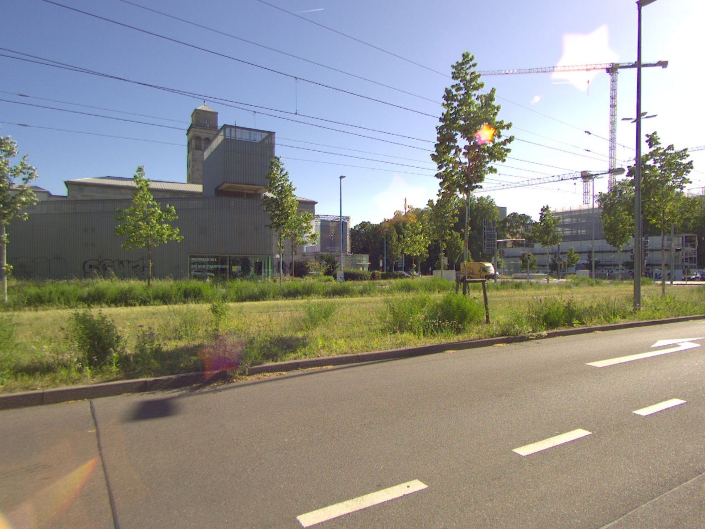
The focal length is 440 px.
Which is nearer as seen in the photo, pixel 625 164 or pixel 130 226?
pixel 625 164

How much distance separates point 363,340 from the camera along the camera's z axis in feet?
23.8

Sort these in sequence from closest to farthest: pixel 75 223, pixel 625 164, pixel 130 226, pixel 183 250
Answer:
pixel 625 164, pixel 130 226, pixel 75 223, pixel 183 250

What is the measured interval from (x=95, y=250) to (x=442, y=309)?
31536 mm

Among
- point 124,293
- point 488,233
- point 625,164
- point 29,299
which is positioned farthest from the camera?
point 488,233

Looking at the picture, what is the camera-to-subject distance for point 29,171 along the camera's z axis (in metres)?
14.4

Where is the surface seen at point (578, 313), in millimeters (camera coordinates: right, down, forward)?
(5716, 1197, 11427)

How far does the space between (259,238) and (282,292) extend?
2245cm

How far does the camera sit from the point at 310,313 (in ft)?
31.5

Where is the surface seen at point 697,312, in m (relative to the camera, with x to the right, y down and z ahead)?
(10.03, 1.35, 13.26)

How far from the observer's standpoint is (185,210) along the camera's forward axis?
118 feet

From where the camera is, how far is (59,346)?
6.71 meters

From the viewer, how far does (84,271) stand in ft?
106

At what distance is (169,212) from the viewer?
35.2 meters

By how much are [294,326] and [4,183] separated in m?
12.3

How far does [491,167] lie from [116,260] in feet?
103

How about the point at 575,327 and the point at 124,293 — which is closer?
the point at 575,327

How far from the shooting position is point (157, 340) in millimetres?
6951

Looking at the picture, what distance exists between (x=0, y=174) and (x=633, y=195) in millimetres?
19488

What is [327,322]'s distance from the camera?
31.7ft

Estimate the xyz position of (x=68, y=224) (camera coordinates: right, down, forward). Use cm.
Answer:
(-2116, -288, 3167)

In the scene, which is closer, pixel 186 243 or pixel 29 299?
pixel 29 299

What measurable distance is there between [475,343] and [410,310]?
1.67 metres
